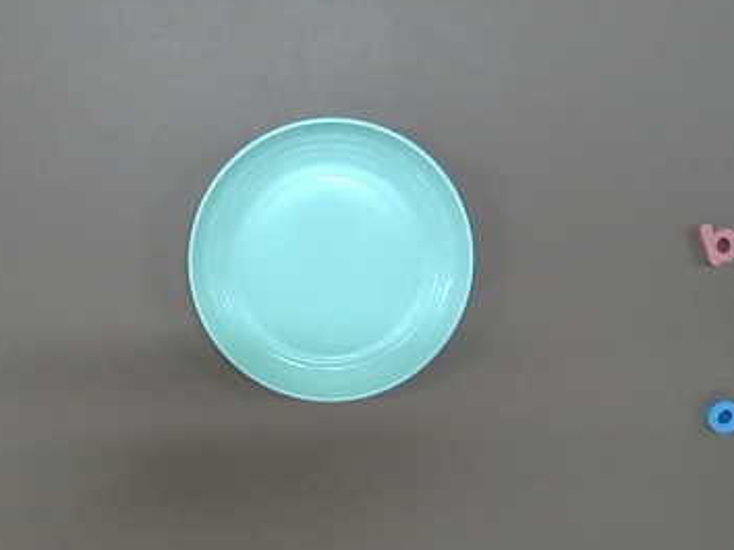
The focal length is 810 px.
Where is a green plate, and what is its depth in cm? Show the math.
Location: (330, 241)
Edges: (189, 259), (471, 259)
Size in pixels = 471 - 189 = 282 px
True size: about 19.6 cm
Distance = focal length * true size / size in pixels = 810 * 19.6 / 282 = 56.3 cm
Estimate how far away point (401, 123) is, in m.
0.569
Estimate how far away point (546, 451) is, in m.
0.604
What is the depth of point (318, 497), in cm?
60.6
